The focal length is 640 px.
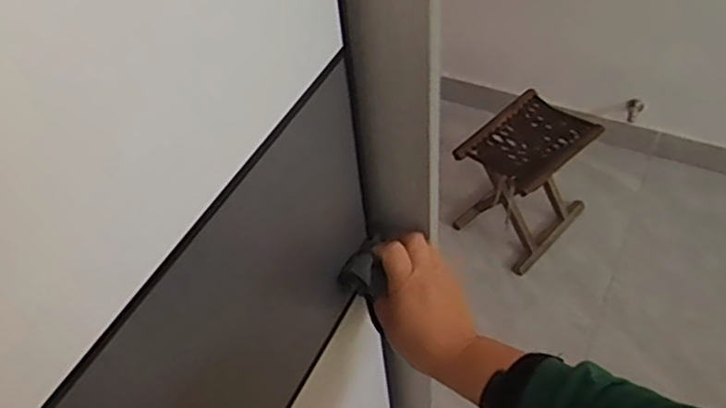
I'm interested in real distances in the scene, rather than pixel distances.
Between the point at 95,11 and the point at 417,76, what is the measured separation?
0.268 meters

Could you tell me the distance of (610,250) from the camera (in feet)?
5.188

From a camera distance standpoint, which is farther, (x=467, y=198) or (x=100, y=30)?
(x=467, y=198)

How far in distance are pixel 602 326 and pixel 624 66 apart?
2.139 ft

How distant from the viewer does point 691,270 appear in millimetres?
1528

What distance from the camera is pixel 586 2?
58.42 inches

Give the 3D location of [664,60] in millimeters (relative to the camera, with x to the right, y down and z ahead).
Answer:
(712, -339, 1509)

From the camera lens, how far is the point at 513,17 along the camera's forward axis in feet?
5.537

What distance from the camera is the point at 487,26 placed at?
5.798 ft

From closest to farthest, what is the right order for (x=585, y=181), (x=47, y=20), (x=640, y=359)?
(x=47, y=20)
(x=640, y=359)
(x=585, y=181)

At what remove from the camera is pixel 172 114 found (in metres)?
0.552

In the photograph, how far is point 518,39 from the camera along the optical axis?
174.1 cm

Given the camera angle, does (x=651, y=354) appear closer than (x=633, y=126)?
Yes

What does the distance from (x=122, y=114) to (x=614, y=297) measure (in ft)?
4.169

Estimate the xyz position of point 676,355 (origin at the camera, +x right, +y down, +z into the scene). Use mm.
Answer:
(694, 336, 1415)

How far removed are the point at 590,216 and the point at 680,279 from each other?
0.861 ft

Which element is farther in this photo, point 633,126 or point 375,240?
point 633,126

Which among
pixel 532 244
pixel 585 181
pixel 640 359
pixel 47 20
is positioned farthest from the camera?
pixel 585 181

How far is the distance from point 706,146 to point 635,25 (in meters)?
0.452

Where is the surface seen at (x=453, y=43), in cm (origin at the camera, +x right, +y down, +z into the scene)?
(26.5, -47.2, 188.2)

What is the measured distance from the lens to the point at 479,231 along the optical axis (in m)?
1.683

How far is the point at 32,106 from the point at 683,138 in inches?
64.62

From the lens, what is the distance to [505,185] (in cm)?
149.7
